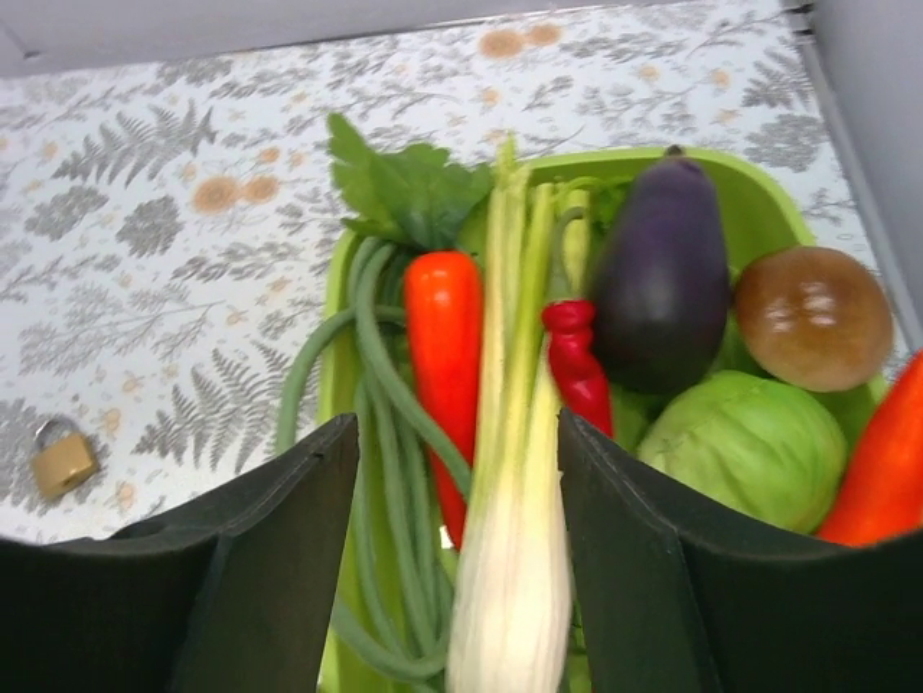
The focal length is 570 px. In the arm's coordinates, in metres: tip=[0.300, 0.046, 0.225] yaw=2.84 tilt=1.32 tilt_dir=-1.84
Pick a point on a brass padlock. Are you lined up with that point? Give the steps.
Brass padlock: at (65, 462)
Where the gripper would land if lowered straight down: (493, 516)
Gap right in the picture ≈ -0.294 m
Gap up in the picture ≈ 0.050 m
Picture right, in the arm's axes = (cos(yaw), sin(yaw)) = (cos(2.84), sin(2.84)) = (-0.955, 0.297)
Picture up, in the arm's axes = (-sin(yaw), cos(yaw)) = (-0.297, -0.955)
Move = gap right × picture right + gap up × picture up = -0.294 × (-0.955, 0.297) + 0.050 × (-0.297, -0.955) = (0.266, -0.135) m
Target = tip + move = (0.300, 0.046) + (0.266, -0.135) = (0.566, -0.089) m
Length of the move = √(0.266² + (-0.135)²) = 0.298 m
Lined up (within 0.02 m)? 0.298 ≥ 0.02, so no
